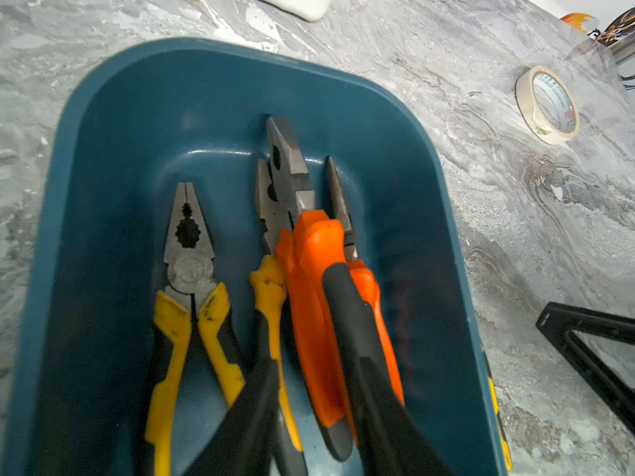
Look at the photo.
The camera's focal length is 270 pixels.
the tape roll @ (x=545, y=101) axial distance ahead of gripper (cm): 30.4
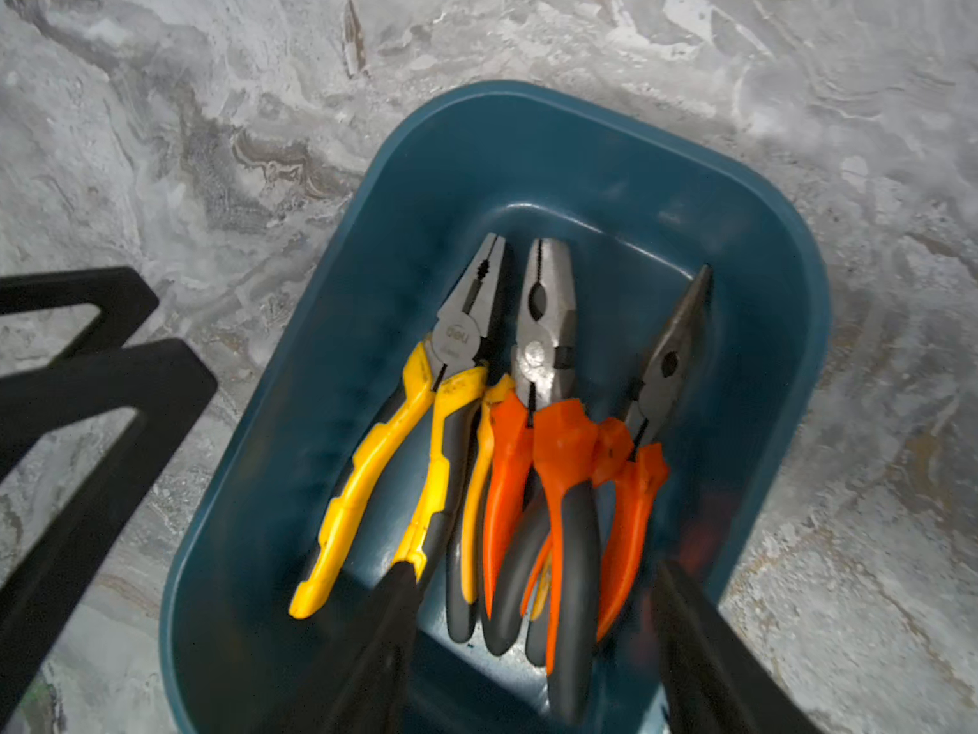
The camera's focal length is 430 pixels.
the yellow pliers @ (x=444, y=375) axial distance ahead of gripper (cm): 9.0
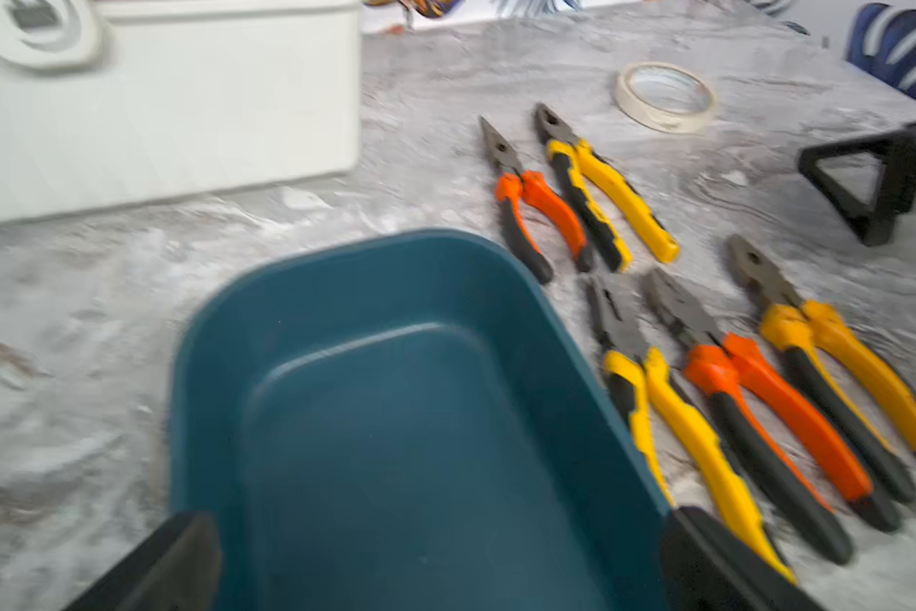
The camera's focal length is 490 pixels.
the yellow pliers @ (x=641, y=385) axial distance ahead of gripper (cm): 14.4
